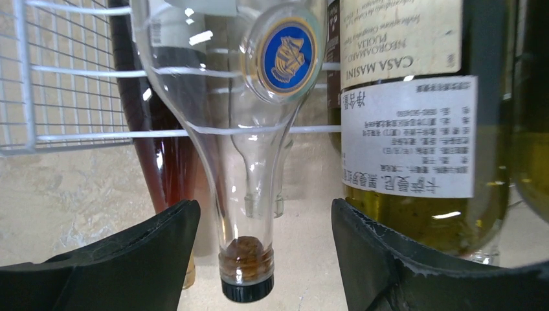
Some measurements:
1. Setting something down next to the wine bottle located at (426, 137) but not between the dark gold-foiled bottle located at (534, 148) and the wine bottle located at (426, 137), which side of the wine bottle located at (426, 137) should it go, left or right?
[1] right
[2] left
2
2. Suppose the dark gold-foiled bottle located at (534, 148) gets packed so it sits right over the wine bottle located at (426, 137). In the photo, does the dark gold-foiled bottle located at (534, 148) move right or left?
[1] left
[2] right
1
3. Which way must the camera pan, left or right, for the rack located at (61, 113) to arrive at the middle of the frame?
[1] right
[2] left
2
